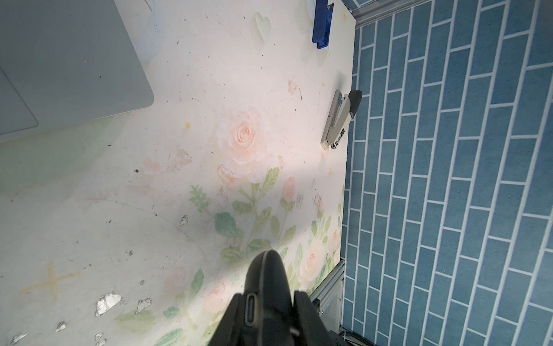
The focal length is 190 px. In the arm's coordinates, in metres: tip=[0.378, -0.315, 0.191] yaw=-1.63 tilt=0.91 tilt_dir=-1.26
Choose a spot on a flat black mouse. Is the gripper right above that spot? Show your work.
Flat black mouse: at (266, 269)
Spot straight below the gripper: (144, 218)
Gap right in the image: about -0.003 m
Gap up in the image: about 0.015 m, after correcting for the viewing angle (in raw pixels, the point is below the landing spot)
Image right, in the arm's axes = (cos(yaw), sin(yaw)) = (cos(-1.63), sin(-1.63)) = (-0.059, -0.998)
Image up, in the arm's axes = (-sin(yaw), cos(yaw)) = (0.998, -0.059)
Move = gap right * image right + gap up * image up = -0.003 * (-0.059, -0.998) + 0.015 * (0.998, -0.059) = (0.015, 0.002) m
Goal = tip + move = (0.378, -0.315) + (0.015, 0.002) = (0.393, -0.313) m
Length of the move = sqrt(0.015^2 + 0.002^2) = 0.015 m
Lined up (within 0.02 m)? 0.015 < 0.02, so yes
